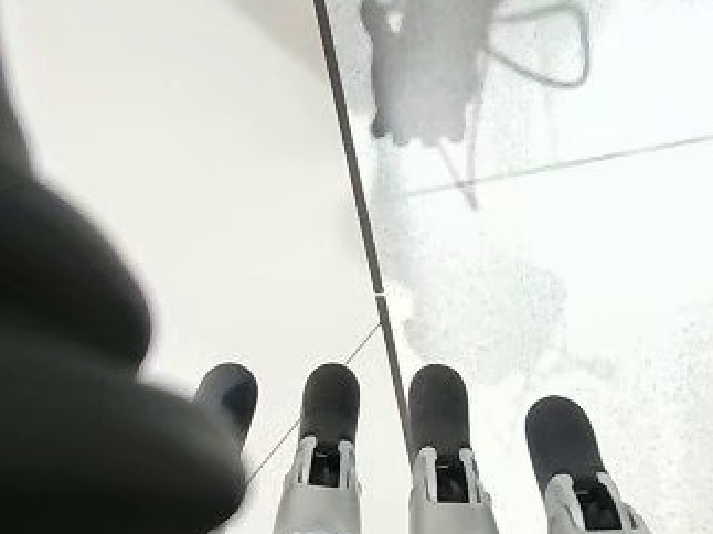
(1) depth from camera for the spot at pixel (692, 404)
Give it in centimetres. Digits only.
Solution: 61.9
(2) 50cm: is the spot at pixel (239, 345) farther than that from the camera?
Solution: No.
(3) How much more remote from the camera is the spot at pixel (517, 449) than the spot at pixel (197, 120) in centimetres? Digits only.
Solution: 30.5
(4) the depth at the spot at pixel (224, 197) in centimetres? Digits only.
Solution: 38.1
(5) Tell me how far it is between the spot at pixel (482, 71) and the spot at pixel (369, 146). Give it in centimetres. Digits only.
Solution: 11.4
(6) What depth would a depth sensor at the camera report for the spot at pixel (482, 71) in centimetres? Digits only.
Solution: 60.0
